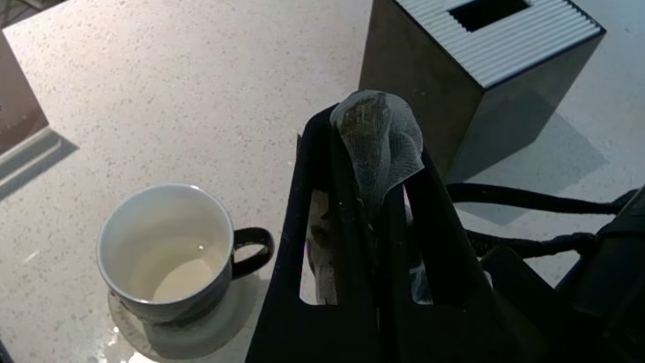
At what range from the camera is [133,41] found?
601mm

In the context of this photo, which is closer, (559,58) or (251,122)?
(559,58)

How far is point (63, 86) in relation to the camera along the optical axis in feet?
1.847

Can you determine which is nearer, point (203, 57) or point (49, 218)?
point (49, 218)

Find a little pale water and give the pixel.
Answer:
(181, 278)

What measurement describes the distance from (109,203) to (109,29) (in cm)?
21.7

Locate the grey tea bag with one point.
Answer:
(380, 137)

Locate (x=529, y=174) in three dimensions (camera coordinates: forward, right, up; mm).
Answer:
(554, 198, 6)

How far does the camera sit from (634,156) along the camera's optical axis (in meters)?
0.578

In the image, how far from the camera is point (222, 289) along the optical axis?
0.411 m

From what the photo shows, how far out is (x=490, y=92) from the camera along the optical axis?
1.319 feet

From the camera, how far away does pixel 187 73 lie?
58.4 cm

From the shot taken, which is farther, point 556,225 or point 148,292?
point 556,225

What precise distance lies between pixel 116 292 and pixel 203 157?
19.4cm

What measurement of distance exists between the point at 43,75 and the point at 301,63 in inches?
10.36

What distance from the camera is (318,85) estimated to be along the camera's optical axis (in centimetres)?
59.0

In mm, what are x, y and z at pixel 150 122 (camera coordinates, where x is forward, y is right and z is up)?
(549, -168, 57)

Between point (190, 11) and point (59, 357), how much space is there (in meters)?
0.385

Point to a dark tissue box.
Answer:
(485, 36)

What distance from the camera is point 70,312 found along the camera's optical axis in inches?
17.68
